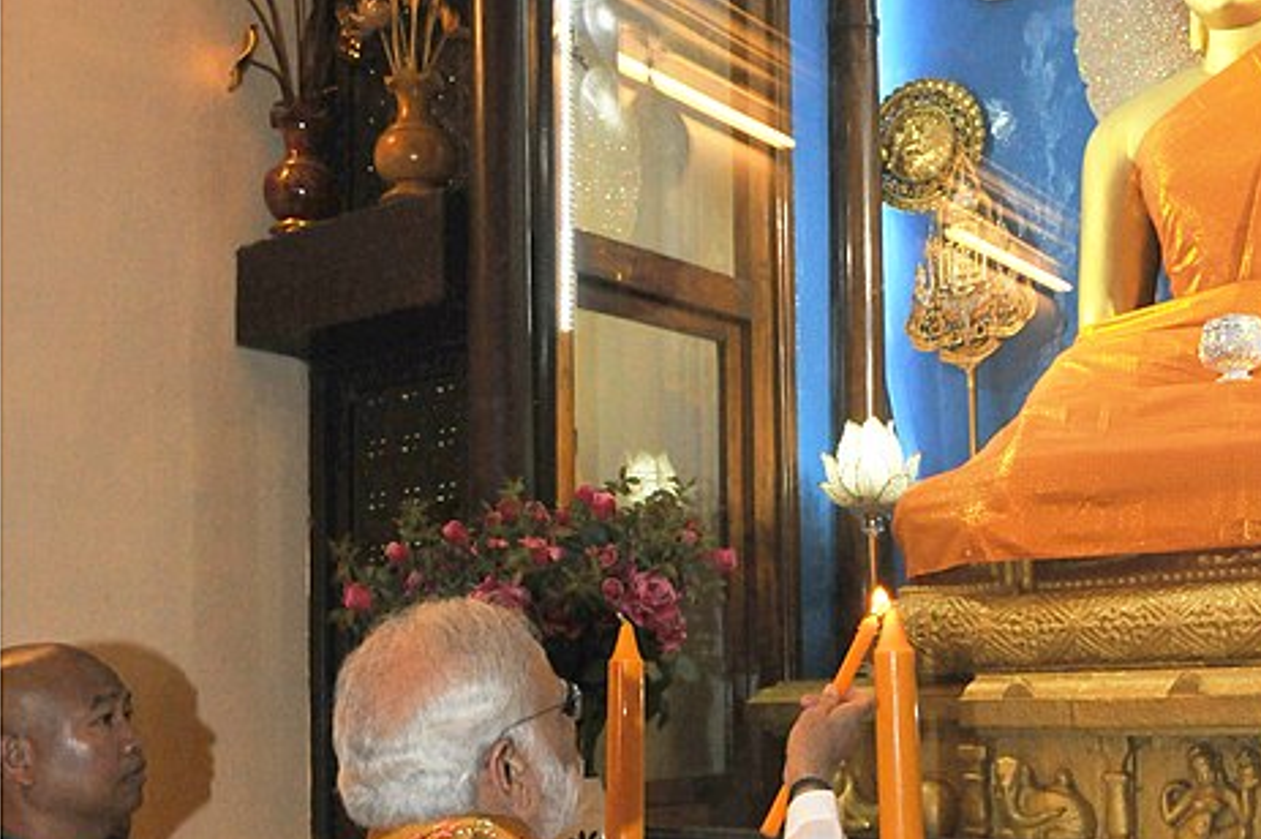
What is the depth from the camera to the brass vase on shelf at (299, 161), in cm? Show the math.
Edge pixels: (284, 104), (297, 230)
Real size across the view ≈ 27.7 cm
Size in pixels = √((297 − 284)² + (230 − 104)²) = 127 px
Focal length ≈ 1700 px
Depth = focal length × real size ÷ size in pixels = 1700 × 27.7 ÷ 127 = 370.8 cm
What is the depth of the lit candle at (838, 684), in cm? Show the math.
Edge pixels: (887, 592), (768, 838)
Real size across the view ≈ 24.2 cm
Size in pixels = √((887 − 768)² + (838 − 592)²) = 273 px
Depth = focal length × real size ÷ size in pixels = 1700 × 24.2 ÷ 273 = 150.7 cm
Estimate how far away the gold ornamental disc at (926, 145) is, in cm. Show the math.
Edge pixels: (926, 77), (926, 214)
Real size across the view ≈ 29.7 cm
Size in pixels = 214 − 77 = 137 px
Depth = focal length × real size ÷ size in pixels = 1700 × 29.7 ÷ 137 = 368.5 cm
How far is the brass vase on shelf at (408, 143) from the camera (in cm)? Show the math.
Edge pixels: (402, 73), (419, 195)
Real size across the view ≈ 25.0 cm
Size in pixels = √((419 − 402)² + (195 − 73)²) = 123 px
Depth = focal length × real size ÷ size in pixels = 1700 × 25.0 ÷ 123 = 345.5 cm
